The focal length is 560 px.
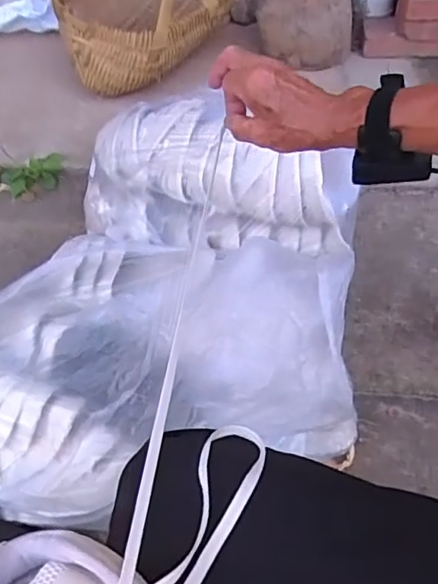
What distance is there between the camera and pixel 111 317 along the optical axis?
73.9cm

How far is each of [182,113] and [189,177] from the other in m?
0.117

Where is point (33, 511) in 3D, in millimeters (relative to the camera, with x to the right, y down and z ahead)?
(-224, 264, 672)

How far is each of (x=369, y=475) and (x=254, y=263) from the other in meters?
0.362

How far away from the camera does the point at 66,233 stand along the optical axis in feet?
3.760

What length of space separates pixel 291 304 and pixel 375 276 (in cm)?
42.1

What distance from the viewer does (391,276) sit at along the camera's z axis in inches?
41.31

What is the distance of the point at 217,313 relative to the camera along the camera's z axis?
705 millimetres

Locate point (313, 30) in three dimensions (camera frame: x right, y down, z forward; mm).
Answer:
(211, -588, 1237)

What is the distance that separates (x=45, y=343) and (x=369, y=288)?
1.961ft

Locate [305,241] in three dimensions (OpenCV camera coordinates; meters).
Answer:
(0.138, -0.082, 0.898)

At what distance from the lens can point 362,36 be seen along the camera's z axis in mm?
1407

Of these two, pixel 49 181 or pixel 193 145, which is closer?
pixel 193 145

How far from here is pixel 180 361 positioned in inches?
26.57

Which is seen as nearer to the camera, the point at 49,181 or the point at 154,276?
the point at 154,276

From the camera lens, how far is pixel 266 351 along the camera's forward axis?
688 millimetres

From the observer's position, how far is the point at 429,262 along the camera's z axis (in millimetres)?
1066

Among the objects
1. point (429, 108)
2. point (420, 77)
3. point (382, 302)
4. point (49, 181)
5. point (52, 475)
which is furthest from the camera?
point (420, 77)

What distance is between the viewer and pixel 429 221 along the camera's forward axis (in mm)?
1130

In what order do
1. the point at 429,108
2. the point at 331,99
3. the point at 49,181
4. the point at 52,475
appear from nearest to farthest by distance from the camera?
the point at 429,108, the point at 331,99, the point at 52,475, the point at 49,181

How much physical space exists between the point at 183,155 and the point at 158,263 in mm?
174

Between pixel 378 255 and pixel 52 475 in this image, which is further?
pixel 378 255

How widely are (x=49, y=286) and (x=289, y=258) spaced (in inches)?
14.18
